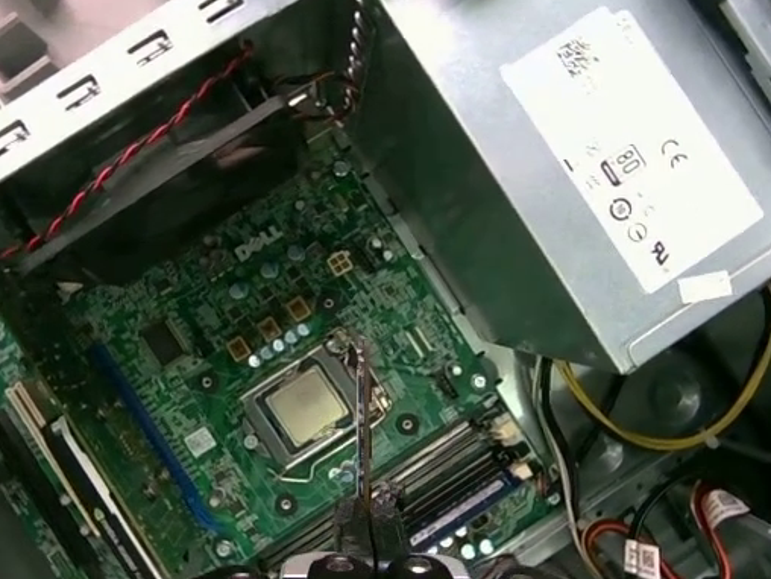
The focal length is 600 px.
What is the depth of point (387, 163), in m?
0.283
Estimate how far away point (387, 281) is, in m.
0.315
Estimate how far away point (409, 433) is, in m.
0.313
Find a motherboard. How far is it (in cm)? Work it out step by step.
Position in the image: (160, 421)
Edge pixels: (13, 506), (456, 325)
Size in the image = sqrt((456 - 13)^2 + (506 - 325)^2) = 479 px
Actual size: about 24.8 cm
Depth = focal length * actual size / size in the image = 600 * 24.8 / 479 = 31.1 cm
